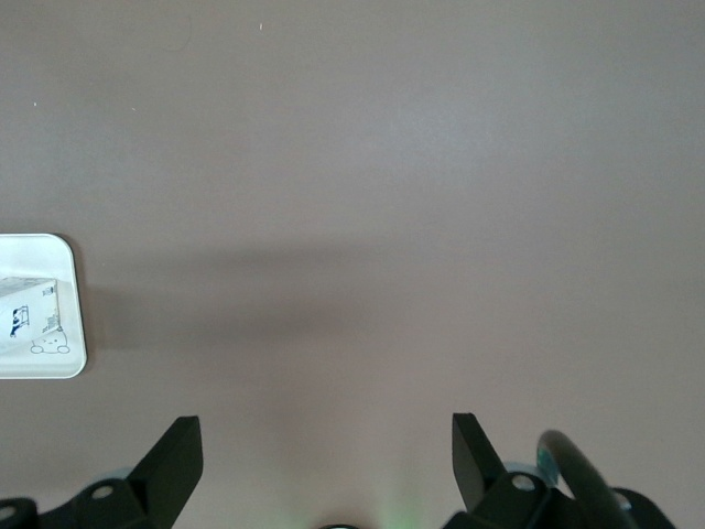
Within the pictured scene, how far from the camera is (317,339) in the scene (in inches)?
24.61

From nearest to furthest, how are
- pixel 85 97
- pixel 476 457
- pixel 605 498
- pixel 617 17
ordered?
pixel 605 498
pixel 476 457
pixel 617 17
pixel 85 97

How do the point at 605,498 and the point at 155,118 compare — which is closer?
the point at 605,498

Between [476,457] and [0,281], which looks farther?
[0,281]

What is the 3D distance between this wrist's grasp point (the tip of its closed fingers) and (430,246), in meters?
0.45

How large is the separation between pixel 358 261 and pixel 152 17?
16.50 inches

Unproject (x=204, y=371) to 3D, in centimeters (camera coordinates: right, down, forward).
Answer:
(-22.7, 15.9, 64.0)

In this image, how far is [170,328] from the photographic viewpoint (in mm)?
628

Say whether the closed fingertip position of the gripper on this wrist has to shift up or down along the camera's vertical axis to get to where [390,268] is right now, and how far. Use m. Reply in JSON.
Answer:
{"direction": "up", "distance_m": 0.057}

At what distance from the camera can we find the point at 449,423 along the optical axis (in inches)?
25.40

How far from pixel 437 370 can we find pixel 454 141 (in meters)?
0.33

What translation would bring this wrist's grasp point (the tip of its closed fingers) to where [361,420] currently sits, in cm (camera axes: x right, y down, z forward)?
(2.1, 17.5, 48.4)

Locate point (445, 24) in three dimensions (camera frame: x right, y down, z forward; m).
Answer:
(0.115, -0.308, 0.540)

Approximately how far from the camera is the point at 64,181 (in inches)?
23.29

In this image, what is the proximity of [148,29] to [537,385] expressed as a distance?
2.398 feet

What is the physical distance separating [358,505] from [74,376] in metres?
0.48

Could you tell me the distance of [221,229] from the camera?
59.8 centimetres

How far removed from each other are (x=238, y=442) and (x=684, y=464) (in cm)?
68.6

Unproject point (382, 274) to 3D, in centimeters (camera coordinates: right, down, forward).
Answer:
(3.9, 1.2, 60.4)

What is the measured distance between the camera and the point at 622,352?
2.019ft

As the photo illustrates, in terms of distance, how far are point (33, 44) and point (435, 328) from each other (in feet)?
2.19

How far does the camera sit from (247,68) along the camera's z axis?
0.56m

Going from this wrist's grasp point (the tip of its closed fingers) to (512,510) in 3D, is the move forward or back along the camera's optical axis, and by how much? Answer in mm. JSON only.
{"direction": "back", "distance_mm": 69}

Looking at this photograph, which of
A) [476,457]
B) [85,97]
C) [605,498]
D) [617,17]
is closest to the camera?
[605,498]

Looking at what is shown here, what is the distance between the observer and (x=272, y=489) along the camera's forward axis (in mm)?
676

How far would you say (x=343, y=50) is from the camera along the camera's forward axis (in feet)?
1.80
